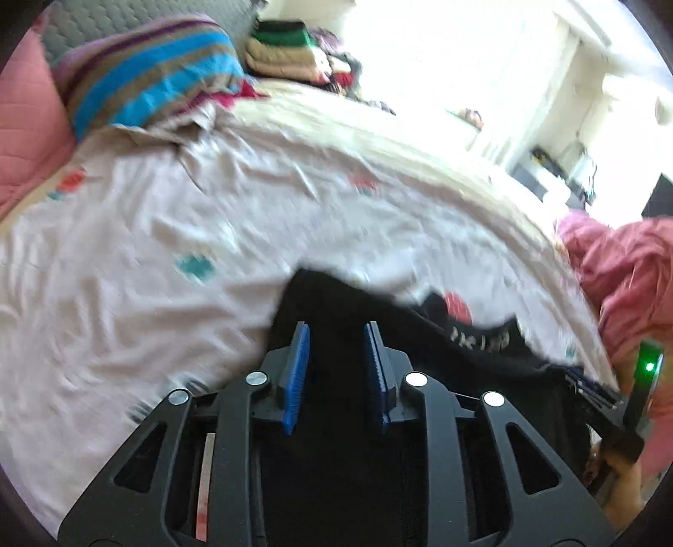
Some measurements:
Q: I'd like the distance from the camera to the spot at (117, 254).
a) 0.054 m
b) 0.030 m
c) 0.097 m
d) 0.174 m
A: d
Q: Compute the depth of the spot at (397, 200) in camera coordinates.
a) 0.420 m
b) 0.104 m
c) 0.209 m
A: a
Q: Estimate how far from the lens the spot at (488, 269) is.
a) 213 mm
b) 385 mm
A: b
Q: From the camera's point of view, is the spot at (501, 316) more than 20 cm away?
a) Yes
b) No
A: a
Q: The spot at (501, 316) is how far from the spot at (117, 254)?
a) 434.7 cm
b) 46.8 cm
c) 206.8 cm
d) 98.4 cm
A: b
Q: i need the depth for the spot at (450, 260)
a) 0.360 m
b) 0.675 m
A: a
